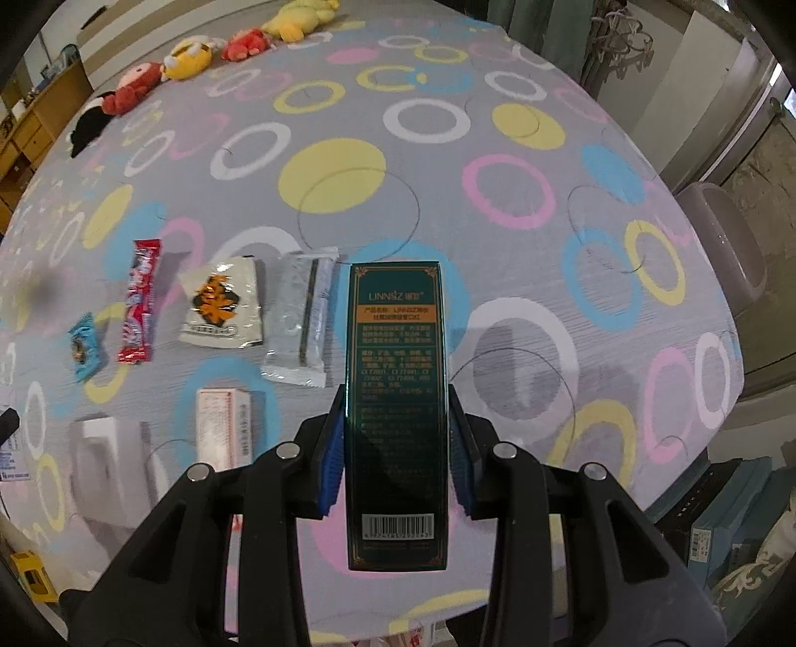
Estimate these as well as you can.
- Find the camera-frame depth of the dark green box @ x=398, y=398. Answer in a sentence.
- The camera is 101 mm from the dark green box @ x=398, y=398.
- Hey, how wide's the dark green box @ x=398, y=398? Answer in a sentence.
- I'd estimate 35 mm.
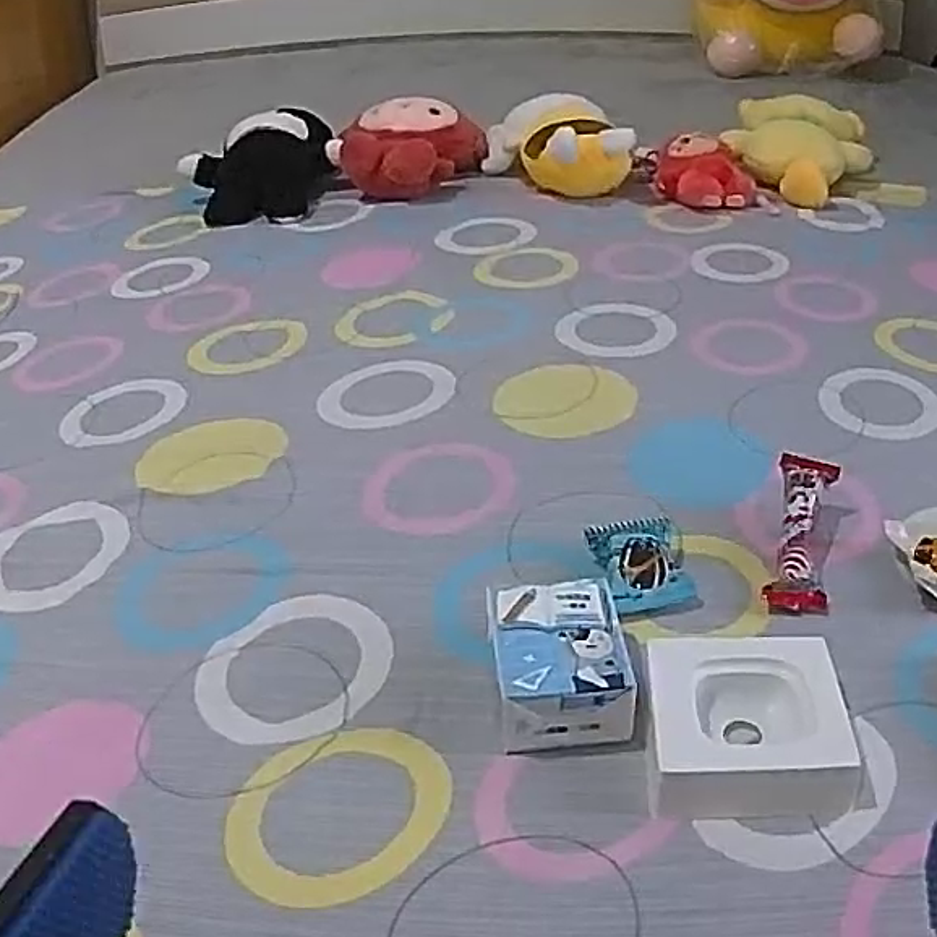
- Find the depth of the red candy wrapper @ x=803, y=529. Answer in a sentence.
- The camera is 580 mm from the red candy wrapper @ x=803, y=529.
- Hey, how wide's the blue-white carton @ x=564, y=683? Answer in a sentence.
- I'd estimate 68 mm.
